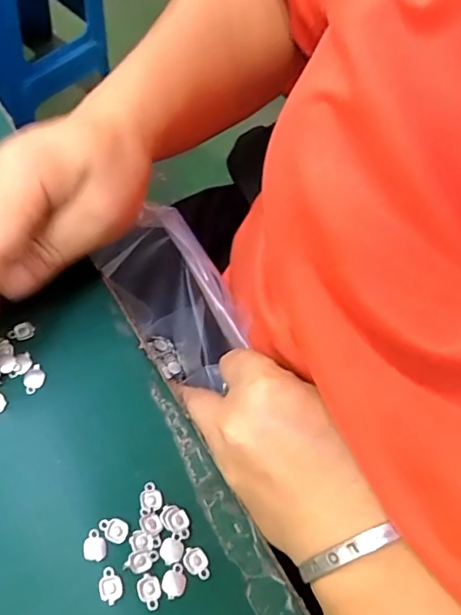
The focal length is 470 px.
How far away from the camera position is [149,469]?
20.8cm

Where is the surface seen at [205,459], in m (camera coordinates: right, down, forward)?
(-0.013, 0.076, 0.218)

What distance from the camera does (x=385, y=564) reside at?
16.9cm

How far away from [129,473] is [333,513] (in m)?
0.088

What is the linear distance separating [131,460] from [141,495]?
0.057 ft

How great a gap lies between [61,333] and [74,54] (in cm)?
116.3

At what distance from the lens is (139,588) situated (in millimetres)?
179

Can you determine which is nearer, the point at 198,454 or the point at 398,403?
the point at 398,403

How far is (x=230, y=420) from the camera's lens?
205 millimetres

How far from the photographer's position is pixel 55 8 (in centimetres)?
141.4

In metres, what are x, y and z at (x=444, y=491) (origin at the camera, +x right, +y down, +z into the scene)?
(0.066, 0.063, 0.163)

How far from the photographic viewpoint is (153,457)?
21.2 centimetres

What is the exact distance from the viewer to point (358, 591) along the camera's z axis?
16.8 cm

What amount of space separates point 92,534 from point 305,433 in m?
0.101

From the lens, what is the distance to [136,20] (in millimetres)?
1666

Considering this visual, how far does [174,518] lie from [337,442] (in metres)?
0.076

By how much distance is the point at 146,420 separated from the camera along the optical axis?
0.220 m

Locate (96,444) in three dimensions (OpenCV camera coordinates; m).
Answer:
(-0.065, 0.069, 0.209)

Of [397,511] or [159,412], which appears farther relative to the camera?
[159,412]

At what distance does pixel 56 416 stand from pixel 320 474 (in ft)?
0.396
